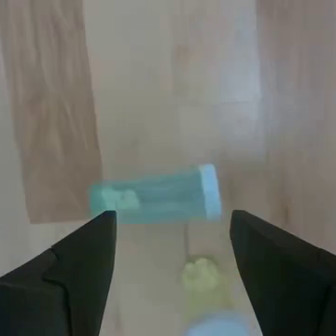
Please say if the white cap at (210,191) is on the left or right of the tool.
right
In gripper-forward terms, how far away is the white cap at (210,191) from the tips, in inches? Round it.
Estimated 2 inches.
